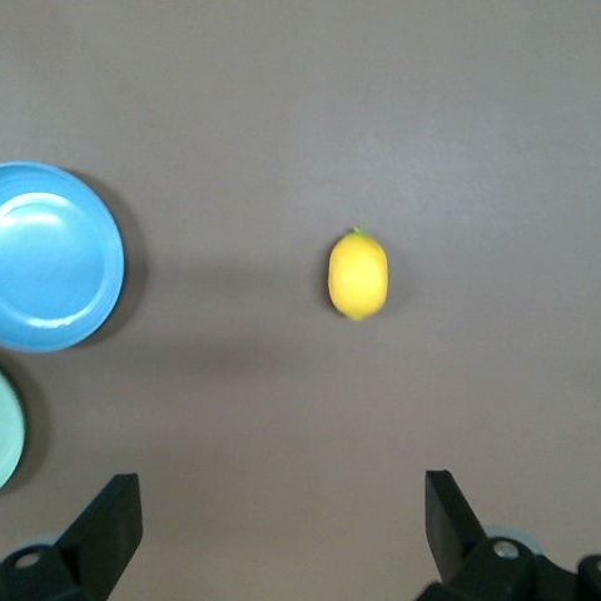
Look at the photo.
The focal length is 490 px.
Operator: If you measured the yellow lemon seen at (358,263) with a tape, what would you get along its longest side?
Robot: Best guess, 9.3 centimetres.
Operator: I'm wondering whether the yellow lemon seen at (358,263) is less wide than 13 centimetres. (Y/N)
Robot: Y
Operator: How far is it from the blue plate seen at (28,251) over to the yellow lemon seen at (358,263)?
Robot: That's roughly 36.0 centimetres.
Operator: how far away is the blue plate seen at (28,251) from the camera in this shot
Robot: 52.4 centimetres, roughly.
